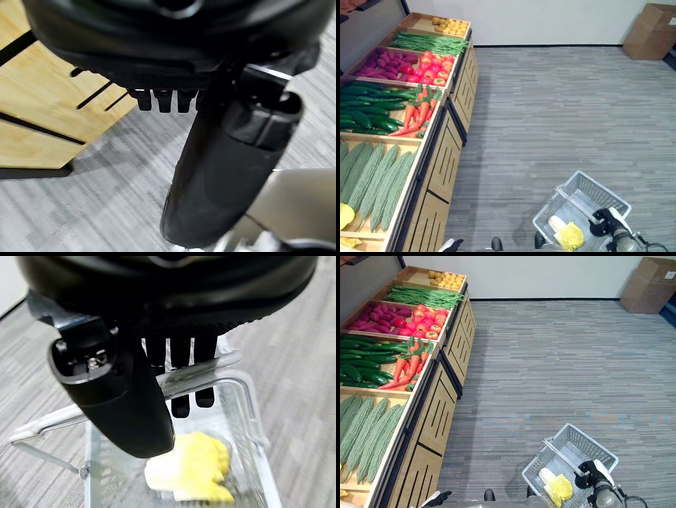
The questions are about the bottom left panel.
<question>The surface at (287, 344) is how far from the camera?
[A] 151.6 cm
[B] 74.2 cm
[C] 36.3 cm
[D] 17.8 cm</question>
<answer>[B]</answer>
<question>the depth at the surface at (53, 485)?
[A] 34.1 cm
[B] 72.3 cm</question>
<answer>[B]</answer>
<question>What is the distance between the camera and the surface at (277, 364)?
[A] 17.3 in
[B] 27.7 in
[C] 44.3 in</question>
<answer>[B]</answer>
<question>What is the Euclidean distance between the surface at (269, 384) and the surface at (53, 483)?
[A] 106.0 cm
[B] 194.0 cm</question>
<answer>[A]</answer>
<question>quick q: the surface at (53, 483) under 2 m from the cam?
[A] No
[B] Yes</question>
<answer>[B]</answer>
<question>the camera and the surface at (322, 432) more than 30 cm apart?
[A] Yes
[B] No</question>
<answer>[A]</answer>
